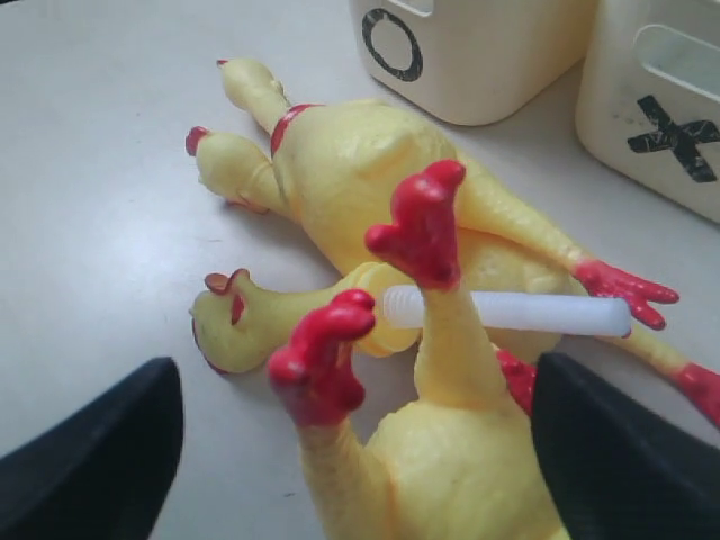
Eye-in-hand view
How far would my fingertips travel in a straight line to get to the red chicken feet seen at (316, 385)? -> It measures 1.5 centimeters.
